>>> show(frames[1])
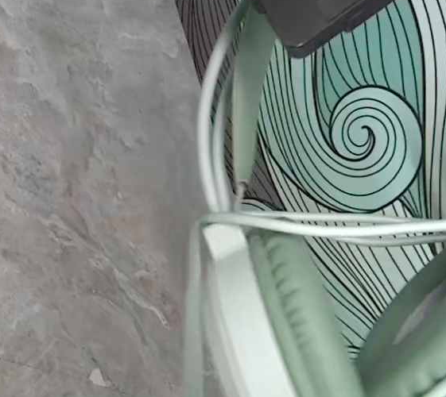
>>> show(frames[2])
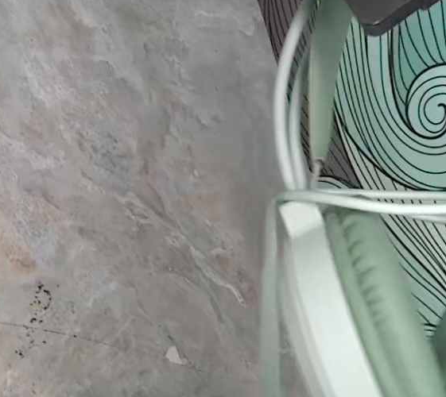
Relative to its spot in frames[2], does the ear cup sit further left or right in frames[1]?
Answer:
left
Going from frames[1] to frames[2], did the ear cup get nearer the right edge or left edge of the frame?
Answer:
right edge
